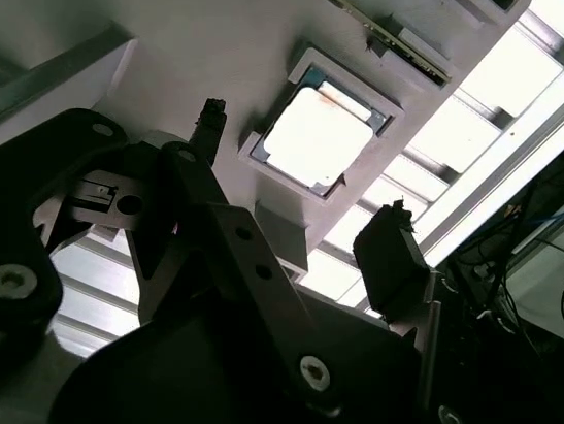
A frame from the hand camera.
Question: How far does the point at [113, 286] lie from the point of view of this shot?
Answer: The point at [113, 286] sits about 28.2cm away.

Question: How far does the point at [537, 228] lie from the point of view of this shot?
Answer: The point at [537, 228] sits about 102.4cm away.

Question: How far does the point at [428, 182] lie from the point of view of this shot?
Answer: The point at [428, 182] sits about 23.8cm away.

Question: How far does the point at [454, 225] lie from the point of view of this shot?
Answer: The point at [454, 225] sits about 25.6cm away.

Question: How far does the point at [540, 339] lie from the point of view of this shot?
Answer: The point at [540, 339] sits about 148.4cm away.

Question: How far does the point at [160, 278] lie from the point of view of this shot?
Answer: The point at [160, 278] sits about 10.1cm away.

